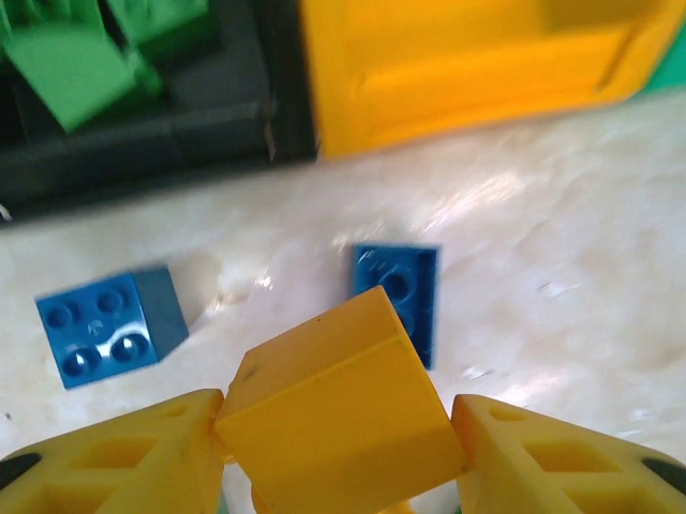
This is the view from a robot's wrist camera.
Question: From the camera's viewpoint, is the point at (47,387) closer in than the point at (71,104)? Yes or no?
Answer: No.

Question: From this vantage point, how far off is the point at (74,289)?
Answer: 5.2 inches.

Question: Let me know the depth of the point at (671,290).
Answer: 7.6 inches.

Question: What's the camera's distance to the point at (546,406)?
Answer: 7.5 inches.

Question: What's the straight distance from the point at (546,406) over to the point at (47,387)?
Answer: 8.5 inches.

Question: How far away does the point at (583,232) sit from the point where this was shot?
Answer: 7.4 inches.

